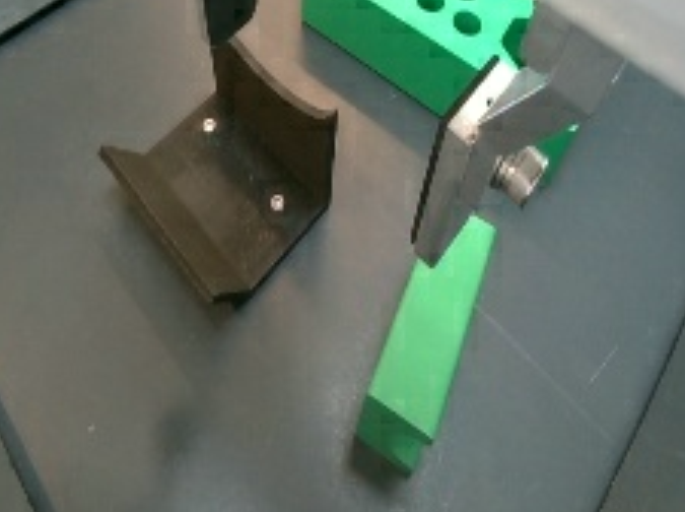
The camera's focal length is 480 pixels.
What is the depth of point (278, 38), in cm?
42.1
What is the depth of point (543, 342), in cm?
30.1
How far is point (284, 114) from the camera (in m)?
0.319
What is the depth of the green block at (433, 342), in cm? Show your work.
Physical span ≈ 3.5 cm
Opposite edges: (389, 329), (459, 350)
Span in pixels = √((459 − 389)² + (350 − 329)²) = 73 px
Distance from the camera = focal length × physical span ÷ span in pixels = 480 × 3.5 ÷ 73 = 23.0 cm
